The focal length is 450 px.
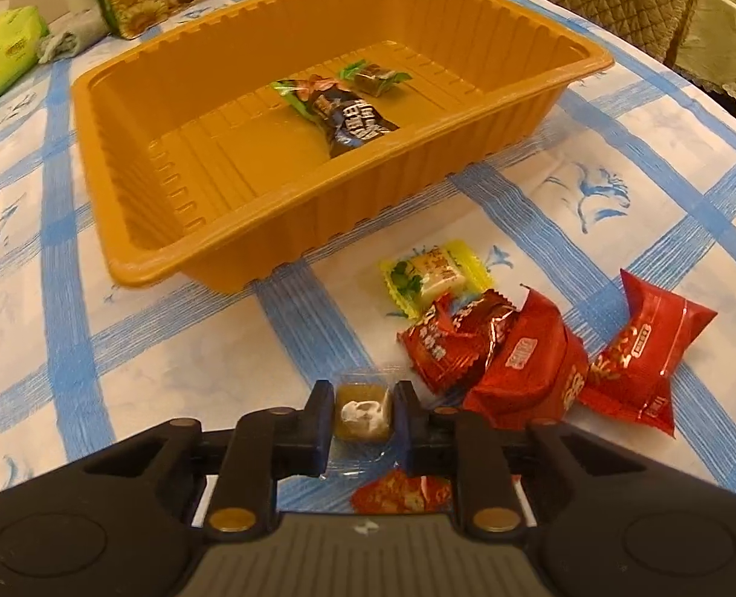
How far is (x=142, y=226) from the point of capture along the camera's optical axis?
0.167m

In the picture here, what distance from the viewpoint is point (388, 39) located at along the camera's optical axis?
1.085 feet

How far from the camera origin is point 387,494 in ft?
0.484

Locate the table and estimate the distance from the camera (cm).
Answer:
(14, 322), 20.9 cm

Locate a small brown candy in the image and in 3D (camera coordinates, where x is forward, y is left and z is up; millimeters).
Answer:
[362,414], at (136, 2, -36)

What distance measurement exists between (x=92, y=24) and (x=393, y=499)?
58.9cm

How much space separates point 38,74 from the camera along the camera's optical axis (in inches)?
15.91

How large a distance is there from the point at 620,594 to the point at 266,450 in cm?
6.7

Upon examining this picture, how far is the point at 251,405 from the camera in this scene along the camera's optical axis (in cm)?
18.0

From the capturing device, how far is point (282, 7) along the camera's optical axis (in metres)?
0.274

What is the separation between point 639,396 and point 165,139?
319 millimetres

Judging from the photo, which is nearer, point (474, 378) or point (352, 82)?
point (474, 378)

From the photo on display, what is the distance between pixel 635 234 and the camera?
216 mm

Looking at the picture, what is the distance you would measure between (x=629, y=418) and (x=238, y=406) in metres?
0.159

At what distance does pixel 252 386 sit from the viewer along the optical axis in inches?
7.27

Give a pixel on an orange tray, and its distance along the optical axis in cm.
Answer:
[207, 244], 14.2 cm

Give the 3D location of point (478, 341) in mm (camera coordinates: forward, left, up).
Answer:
(162, -40, -16)

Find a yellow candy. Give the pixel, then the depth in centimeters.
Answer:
[435,277], 19.4 centimeters

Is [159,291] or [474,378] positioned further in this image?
[159,291]

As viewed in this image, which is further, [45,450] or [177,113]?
[177,113]

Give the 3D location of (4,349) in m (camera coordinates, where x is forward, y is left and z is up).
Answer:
(0.199, 0.212, -0.033)
